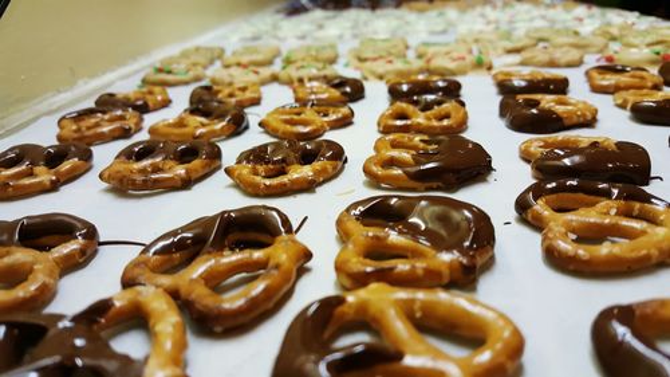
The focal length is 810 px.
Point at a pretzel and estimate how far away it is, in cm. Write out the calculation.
Position in the image: (221, 263)
Endpoints: (121, 281), (308, 251)
Size in pixels = sqrt((308 - 121)^2 + (281 - 251)^2) = 189 px
Actual size ≈ 4.7 cm
Distance = focal length * actual size / size in pixels = 810 * 4.7 / 189 = 20.1 cm
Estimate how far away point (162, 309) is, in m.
0.184
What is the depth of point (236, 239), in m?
0.215
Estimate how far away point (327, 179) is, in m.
0.258
